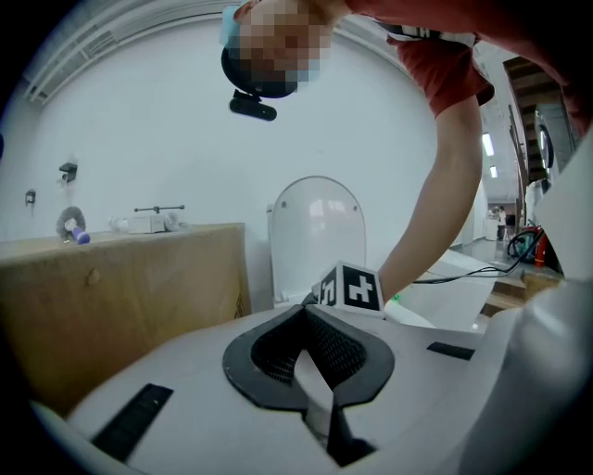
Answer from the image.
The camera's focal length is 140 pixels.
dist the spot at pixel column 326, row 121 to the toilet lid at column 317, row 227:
68 cm
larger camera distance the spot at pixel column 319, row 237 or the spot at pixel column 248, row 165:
the spot at pixel column 248, row 165
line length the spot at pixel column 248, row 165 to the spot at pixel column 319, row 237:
46 cm
